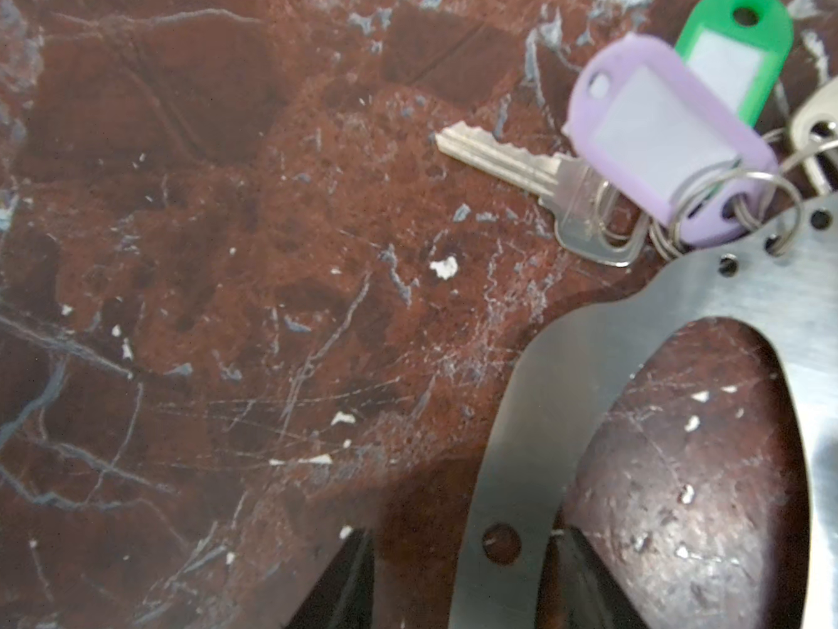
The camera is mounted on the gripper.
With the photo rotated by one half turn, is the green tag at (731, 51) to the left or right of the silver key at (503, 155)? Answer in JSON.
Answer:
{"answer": "left"}
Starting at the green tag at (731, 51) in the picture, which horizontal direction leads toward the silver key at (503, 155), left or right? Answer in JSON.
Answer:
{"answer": "left"}
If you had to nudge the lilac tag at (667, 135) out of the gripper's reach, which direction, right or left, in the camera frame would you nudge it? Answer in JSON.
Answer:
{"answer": "right"}
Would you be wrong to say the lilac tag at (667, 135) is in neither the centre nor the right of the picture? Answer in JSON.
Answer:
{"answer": "yes"}
